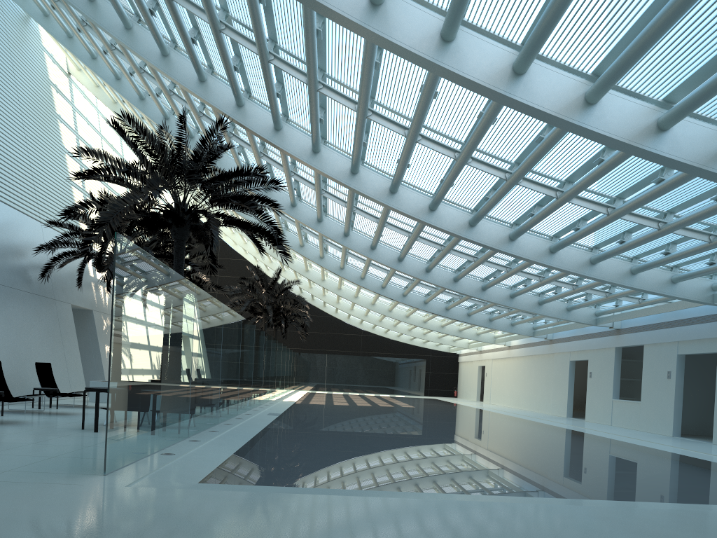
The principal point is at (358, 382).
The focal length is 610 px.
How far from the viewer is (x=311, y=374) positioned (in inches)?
1694

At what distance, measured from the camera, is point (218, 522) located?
487 cm

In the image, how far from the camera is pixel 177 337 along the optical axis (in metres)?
9.47

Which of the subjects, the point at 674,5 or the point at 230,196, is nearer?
the point at 674,5

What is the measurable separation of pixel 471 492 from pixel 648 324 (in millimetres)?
13859

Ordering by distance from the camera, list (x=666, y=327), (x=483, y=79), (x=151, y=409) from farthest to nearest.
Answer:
1. (x=666, y=327)
2. (x=151, y=409)
3. (x=483, y=79)

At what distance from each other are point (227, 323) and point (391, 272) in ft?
30.6

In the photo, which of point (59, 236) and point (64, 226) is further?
point (59, 236)

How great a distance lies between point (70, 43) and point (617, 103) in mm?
18239

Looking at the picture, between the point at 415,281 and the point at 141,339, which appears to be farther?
the point at 415,281

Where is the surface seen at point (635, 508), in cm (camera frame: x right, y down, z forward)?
(287, 130, 634)

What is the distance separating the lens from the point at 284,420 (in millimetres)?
16024

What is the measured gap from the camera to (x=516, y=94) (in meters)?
7.41

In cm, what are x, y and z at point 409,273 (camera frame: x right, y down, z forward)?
(166, -351, 1965)

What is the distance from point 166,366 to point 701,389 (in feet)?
51.3

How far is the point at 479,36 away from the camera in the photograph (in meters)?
7.38

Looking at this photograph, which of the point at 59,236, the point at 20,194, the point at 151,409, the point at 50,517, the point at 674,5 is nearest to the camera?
the point at 50,517

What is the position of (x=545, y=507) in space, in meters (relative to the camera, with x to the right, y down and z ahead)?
(1.88, 1.25, 6.14)

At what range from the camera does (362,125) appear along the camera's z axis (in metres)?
10.8

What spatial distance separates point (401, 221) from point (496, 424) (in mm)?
6722

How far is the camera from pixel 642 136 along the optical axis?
24.6 ft

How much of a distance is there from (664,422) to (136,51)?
16.2 meters

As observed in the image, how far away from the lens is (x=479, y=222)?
13.6 meters
